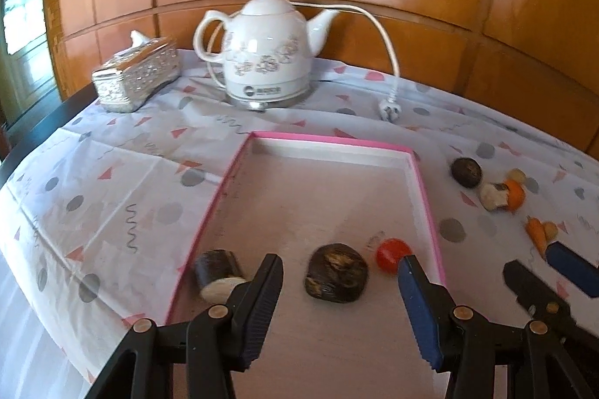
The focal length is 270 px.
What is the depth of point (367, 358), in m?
0.159
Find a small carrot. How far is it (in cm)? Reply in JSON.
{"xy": [534, 228], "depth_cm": 26.3}
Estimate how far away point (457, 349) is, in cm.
6.2
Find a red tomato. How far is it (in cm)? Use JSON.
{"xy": [388, 254], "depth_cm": 20.0}
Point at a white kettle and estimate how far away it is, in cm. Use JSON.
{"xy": [270, 43], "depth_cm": 32.5}
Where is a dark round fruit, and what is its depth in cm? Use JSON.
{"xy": [466, 171], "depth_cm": 30.1}
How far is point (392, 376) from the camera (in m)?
0.149
